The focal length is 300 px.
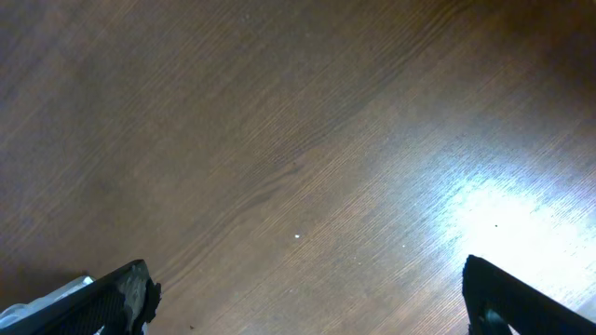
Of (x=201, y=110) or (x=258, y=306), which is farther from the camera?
(x=258, y=306)

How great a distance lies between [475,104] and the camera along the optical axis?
1.167 ft

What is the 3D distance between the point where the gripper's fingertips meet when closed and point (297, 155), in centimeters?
27.6

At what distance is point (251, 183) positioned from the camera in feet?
1.219

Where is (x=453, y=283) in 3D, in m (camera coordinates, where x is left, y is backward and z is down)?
(-0.201, -0.380, 0.148)

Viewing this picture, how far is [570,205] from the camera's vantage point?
36.6cm

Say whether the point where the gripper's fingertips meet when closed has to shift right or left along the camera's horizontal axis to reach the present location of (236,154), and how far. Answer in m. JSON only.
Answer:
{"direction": "left", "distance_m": 0.072}

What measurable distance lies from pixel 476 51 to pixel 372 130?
0.151 meters

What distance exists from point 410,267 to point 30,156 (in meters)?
0.496

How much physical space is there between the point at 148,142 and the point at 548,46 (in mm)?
486

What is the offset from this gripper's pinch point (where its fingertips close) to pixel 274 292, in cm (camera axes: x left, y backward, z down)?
(2.7, -29.1, 12.7)

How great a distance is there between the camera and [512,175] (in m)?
0.364

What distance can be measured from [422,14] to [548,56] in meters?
0.156

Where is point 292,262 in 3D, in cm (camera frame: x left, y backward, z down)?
(0.3, -38.1, 12.2)

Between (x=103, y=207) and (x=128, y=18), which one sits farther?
(x=103, y=207)

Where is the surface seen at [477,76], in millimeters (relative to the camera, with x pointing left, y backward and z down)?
(-214, -352, -105)

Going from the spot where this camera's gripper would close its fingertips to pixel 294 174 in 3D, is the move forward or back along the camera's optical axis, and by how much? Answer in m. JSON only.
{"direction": "forward", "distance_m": 0.274}

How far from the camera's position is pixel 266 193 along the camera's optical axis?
37.2cm

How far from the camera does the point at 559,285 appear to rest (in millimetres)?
377

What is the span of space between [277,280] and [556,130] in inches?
15.10

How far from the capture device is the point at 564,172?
1.187ft

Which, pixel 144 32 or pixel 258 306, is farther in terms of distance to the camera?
pixel 258 306

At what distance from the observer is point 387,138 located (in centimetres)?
36.2

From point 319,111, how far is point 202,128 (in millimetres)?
143

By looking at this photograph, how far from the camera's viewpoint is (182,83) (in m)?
0.361
